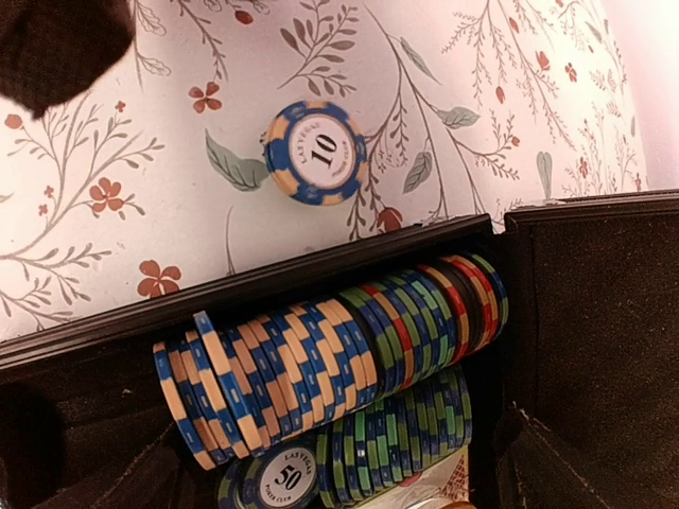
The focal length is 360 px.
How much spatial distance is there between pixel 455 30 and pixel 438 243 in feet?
0.406

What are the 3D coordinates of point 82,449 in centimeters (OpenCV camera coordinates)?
(-9.4, 7.1, 9.4)

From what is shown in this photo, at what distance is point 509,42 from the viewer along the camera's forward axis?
18.0 cm

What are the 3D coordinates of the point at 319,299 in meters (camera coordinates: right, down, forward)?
(-0.007, 0.014, 0.109)

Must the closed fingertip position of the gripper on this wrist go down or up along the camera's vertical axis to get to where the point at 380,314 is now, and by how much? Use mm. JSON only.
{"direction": "up", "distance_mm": 34}

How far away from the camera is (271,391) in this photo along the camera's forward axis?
0.087 meters

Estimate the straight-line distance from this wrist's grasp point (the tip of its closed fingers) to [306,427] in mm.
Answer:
12

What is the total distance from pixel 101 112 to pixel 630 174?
386 mm

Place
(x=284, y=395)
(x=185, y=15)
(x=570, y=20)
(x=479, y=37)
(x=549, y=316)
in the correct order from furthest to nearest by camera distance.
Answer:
(x=570, y=20)
(x=479, y=37)
(x=549, y=316)
(x=185, y=15)
(x=284, y=395)

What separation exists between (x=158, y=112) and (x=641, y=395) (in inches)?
8.73

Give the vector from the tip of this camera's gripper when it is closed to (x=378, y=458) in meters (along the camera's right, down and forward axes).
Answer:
(0.011, 0.017, 0.014)

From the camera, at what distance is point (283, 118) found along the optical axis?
12.1 cm

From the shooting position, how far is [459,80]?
0.536ft

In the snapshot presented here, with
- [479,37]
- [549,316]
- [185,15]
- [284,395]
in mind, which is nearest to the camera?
[284,395]

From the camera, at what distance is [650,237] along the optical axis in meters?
0.097

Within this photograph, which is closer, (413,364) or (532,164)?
(413,364)

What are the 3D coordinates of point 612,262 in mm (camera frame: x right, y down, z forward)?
(102, 4, 110)

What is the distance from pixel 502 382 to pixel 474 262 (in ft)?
0.175

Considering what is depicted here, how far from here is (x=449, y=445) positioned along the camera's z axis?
12.0 cm

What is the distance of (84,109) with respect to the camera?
99 millimetres

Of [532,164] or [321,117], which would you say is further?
[532,164]

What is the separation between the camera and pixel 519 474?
0.075 meters

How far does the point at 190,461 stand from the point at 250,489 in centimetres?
2.7

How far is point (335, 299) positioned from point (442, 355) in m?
0.039

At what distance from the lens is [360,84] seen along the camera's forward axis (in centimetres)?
14.1

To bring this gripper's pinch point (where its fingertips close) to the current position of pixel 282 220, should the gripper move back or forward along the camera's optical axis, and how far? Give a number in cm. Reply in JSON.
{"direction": "forward", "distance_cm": 3.8}

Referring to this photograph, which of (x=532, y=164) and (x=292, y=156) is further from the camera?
(x=532, y=164)
